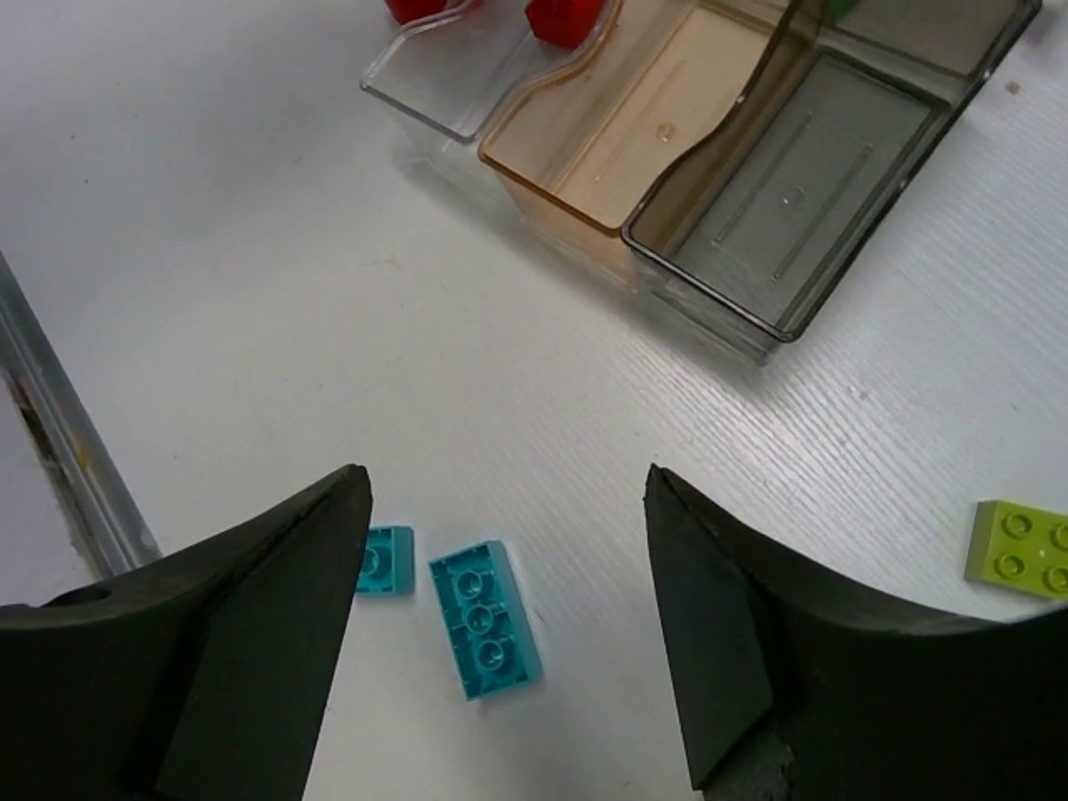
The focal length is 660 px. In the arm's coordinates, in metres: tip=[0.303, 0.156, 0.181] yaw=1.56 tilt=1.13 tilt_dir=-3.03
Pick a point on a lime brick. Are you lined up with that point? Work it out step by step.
Lime brick: pixel (1022, 549)
Spot straight below the gripper: (608, 525)
Offset right in the image: about 0.160 m
Offset up in the image: about -0.012 m
Image right, in the arm's axes = (cos(yaw), sin(yaw)) = (cos(1.56), sin(1.56)) = (0.011, 1.000)
Image up, in the arm's axes = (-sin(yaw), cos(yaw)) = (-1.000, 0.011)
Move = offset right * image right + offset up * image up = 0.160 * (0.011, 1.000) + (-0.012) * (-1.000, 0.011) = (0.014, 0.160) m
New position = tip + move = (0.303, 0.156) + (0.014, 0.160) = (0.317, 0.316) m
Length of the move = sqrt(0.014^2 + 0.160^2) = 0.161 m
Lined up (within 0.02 m)? 0.161 >= 0.02, so no
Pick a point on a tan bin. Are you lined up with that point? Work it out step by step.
Tan bin: pixel (583, 184)
Spot straight below the gripper: (608, 525)
Offset right in the image: about -0.009 m
Offset up in the image: about 0.175 m
Image right, in the arm's axes = (cos(yaw), sin(yaw)) = (cos(1.56), sin(1.56)) = (0.011, 1.000)
Image up, in the arm's axes = (-sin(yaw), cos(yaw)) = (-1.000, 0.011)
Move = offset right * image right + offset up * image up = -0.009 * (0.011, 1.000) + 0.175 * (-1.000, 0.011) = (-0.175, -0.007) m
New position = tip + move = (0.303, 0.156) + (-0.175, -0.007) = (0.128, 0.149) m
Length of the move = sqrt((-0.175)^2 + (-0.007)^2) = 0.175 m
Lined up (within 0.02 m)? 0.175 >= 0.02, so no
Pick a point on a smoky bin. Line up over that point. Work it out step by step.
Smoky bin: pixel (733, 316)
Spot straight below the gripper: (608, 525)
Offset right in the image: about 0.058 m
Offset up in the image: about 0.075 m
Image right, in the arm's axes = (cos(yaw), sin(yaw)) = (cos(1.56), sin(1.56)) = (0.011, 1.000)
Image up, in the arm's axes = (-sin(yaw), cos(yaw)) = (-1.000, 0.011)
Move = offset right * image right + offset up * image up = 0.058 * (0.011, 1.000) + 0.075 * (-1.000, 0.011) = (-0.074, 0.059) m
New position = tip + move = (0.303, 0.156) + (-0.074, 0.059) = (0.229, 0.215) m
Length of the move = sqrt((-0.074)^2 + 0.059^2) = 0.095 m
Lined up before moving (within 0.02 m)? 0.095 >= 0.02, so no
